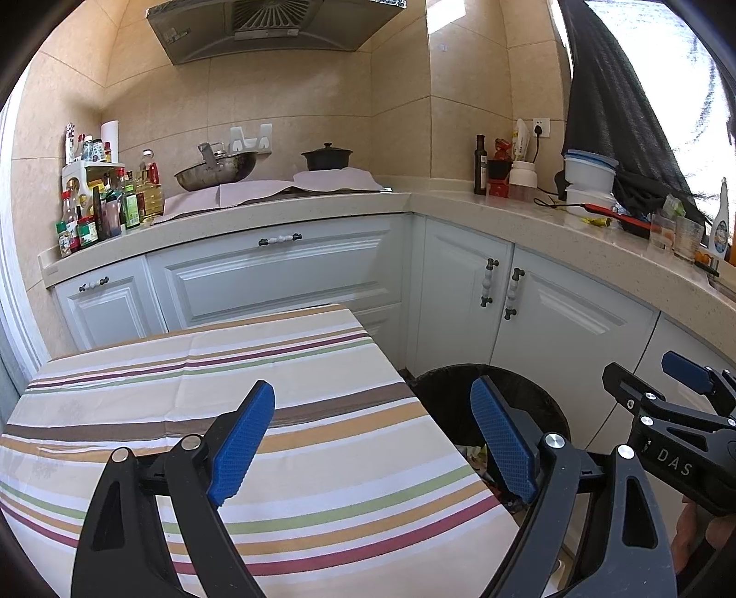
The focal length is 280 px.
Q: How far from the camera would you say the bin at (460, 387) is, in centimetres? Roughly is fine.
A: approximately 47 cm
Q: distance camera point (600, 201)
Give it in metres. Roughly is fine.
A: approximately 0.55 m
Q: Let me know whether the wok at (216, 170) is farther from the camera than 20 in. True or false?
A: true
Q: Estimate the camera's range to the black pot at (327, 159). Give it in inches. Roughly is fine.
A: approximately 36 in
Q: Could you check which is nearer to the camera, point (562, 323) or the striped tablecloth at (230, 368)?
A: the striped tablecloth at (230, 368)
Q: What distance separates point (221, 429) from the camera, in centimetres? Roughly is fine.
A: approximately 8 cm
